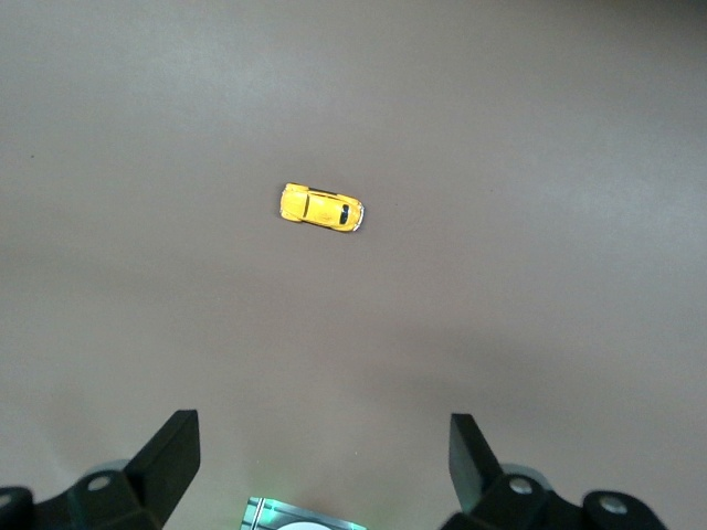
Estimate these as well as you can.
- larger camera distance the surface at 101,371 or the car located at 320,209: the surface at 101,371
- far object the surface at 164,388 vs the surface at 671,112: the surface at 164,388
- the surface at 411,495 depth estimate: 67 centimetres
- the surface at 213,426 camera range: 65 centimetres
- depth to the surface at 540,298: 60 centimetres
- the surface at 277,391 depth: 63 centimetres
